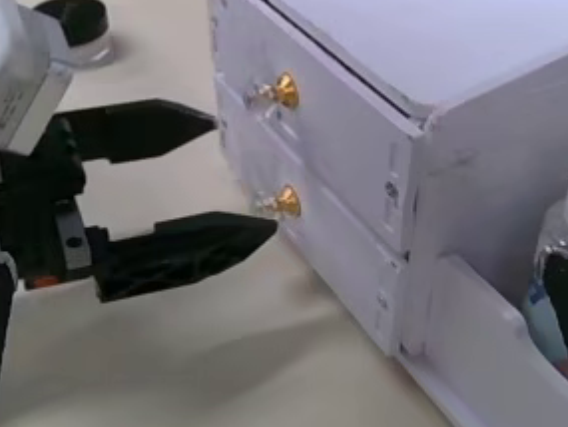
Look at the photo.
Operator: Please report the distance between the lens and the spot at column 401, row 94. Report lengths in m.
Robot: The spot at column 401, row 94 sits about 0.238 m away.
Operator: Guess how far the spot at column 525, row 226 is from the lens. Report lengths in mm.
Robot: Somewhere near 281 mm.
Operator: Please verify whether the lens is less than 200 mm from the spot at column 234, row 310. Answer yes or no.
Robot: No
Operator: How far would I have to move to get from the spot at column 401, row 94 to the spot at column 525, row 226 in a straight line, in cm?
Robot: Just about 7.6 cm.
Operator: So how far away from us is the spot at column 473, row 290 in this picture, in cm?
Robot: About 25.4 cm.
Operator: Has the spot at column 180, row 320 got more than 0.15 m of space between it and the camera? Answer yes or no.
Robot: Yes
